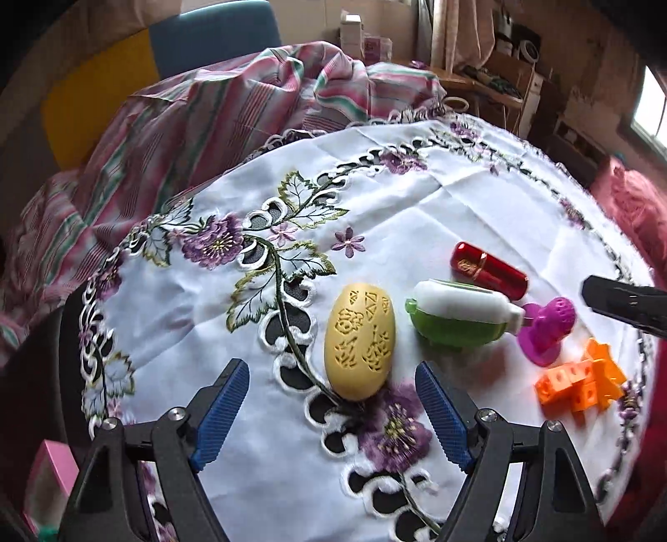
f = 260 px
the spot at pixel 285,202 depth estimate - 24.0 centimetres
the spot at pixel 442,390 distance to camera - 8.8 centimetres
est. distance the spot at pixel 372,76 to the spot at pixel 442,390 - 47.5 centimetres
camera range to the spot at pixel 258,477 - 12.0 centimetres
